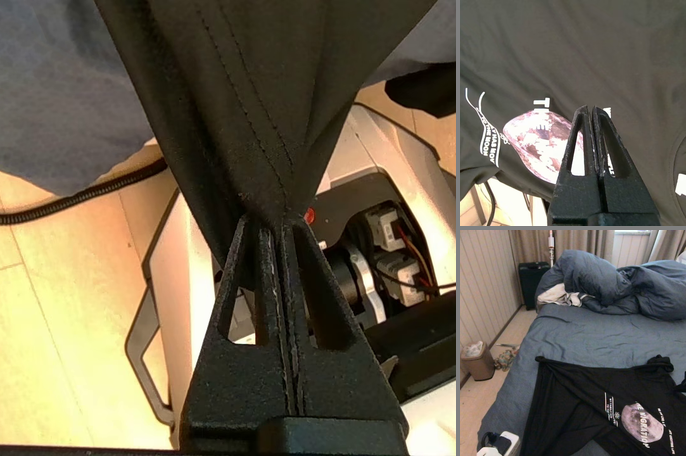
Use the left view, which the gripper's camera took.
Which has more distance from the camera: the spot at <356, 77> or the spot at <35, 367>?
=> The spot at <35, 367> is the farther one.
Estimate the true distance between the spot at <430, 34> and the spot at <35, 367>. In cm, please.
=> 83.0 centimeters or so.
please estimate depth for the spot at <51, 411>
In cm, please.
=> Depth: 81.8 centimeters.
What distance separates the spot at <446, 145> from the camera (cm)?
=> It's 85.3 centimeters away.
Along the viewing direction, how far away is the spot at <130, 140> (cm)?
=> The camera is 35.0 centimeters from the spot at <130, 140>.
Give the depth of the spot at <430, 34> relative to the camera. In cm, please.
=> 32.7 centimeters or so.
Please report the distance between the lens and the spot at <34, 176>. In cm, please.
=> Around 32.4 centimeters.
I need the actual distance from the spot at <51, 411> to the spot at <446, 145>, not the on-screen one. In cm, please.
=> Somewhere around 97.2 centimeters.
